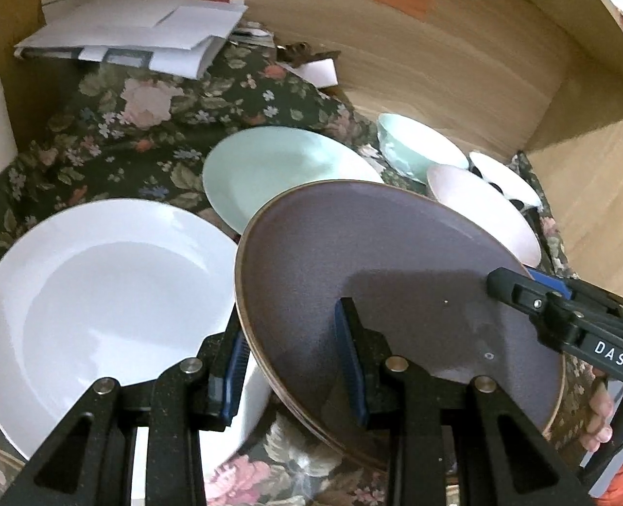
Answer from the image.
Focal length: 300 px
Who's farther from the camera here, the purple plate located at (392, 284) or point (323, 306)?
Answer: the purple plate located at (392, 284)
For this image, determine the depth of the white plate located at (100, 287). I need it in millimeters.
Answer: 161 mm
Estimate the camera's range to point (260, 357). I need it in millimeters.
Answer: 90 mm
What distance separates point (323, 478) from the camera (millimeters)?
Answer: 136 mm
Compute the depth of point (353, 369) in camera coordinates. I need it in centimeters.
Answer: 8.5 cm
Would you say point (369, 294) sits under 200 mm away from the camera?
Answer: yep
